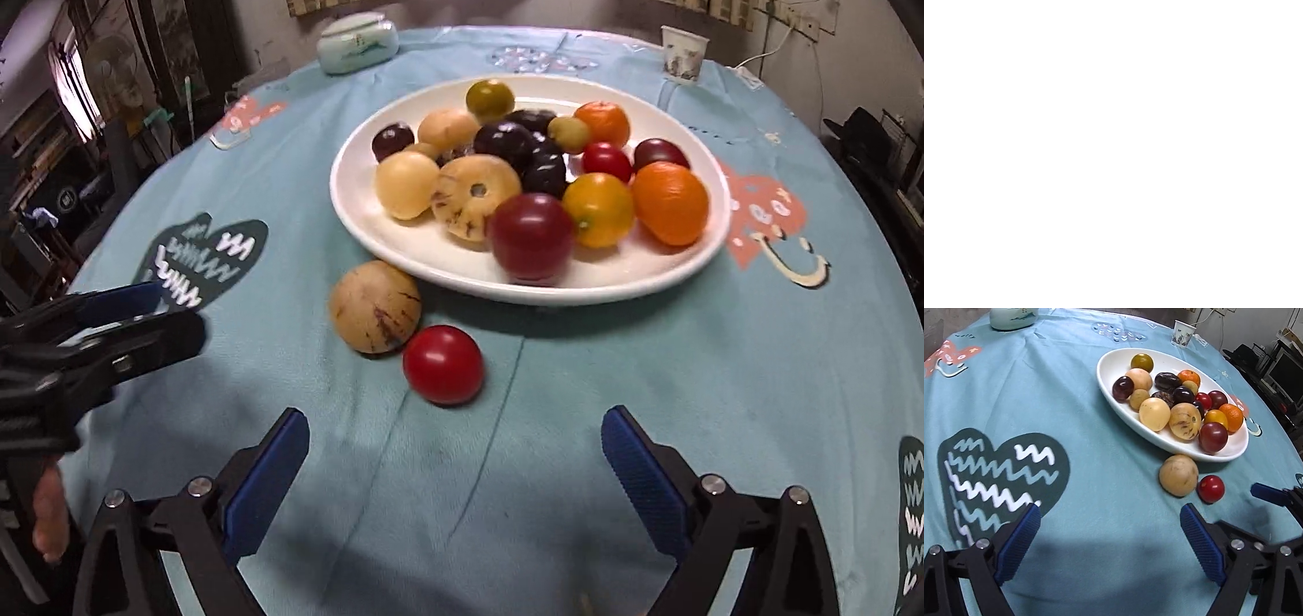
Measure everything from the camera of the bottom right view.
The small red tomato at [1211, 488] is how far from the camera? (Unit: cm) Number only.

18.0

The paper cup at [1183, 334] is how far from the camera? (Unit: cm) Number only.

46.6

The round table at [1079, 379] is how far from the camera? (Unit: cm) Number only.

26.2

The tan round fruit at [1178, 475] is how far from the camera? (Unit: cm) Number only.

17.2

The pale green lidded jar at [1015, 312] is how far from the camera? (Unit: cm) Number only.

30.2

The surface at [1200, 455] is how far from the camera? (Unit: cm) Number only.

18.4

